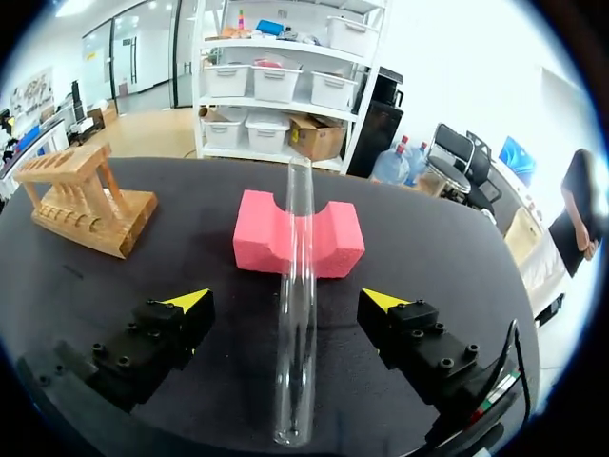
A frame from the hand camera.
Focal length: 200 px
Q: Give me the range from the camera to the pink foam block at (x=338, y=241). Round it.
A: 12 cm
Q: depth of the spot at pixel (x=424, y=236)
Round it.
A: 20 cm
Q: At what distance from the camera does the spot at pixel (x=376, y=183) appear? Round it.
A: 25 cm
